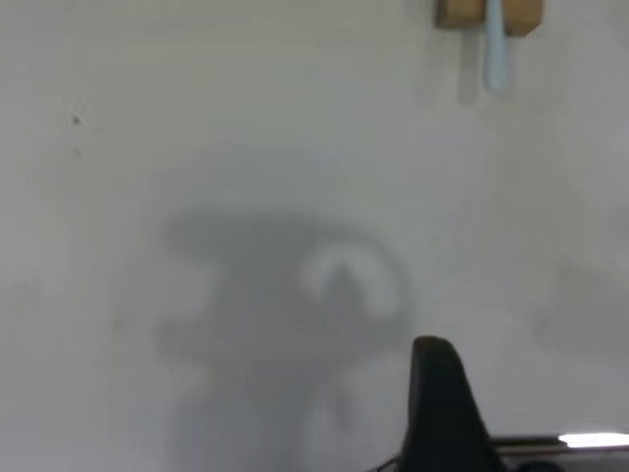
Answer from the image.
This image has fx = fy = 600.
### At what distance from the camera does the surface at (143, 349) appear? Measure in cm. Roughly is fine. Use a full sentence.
Relative to the camera, the surface at (143, 349) sits at a depth of 39 centimeters.

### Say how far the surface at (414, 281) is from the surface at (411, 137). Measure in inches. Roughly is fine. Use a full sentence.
From the surface at (414, 281) to the surface at (411, 137) it is 4 inches.

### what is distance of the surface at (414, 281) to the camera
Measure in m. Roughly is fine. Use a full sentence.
Measured from the camera, the surface at (414, 281) is 0.40 meters away.

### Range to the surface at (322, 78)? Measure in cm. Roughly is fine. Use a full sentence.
In camera coordinates, the surface at (322, 78) has a depth of 40 centimeters.

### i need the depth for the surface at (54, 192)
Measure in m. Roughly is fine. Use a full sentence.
The estimated depth of the surface at (54, 192) from the camera is 0.39 meters.

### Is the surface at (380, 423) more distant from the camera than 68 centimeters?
no

